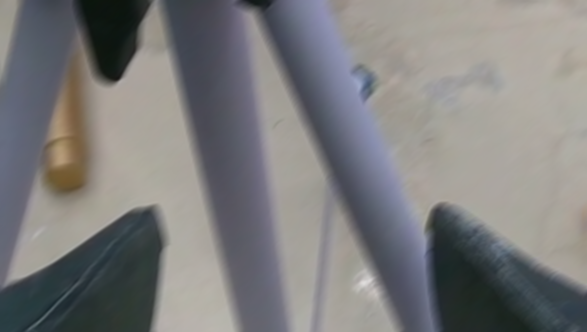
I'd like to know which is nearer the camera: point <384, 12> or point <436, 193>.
Point <436, 193>.
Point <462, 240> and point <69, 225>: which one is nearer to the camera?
Point <462, 240>.
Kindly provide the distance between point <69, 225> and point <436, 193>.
0.225 m.
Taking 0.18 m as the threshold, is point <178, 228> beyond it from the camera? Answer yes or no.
Yes.
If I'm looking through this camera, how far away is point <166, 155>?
0.484 m.
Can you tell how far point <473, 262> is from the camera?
0.112 m.
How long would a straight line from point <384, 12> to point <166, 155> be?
0.214 m.
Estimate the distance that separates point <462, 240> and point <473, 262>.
0.009 m.
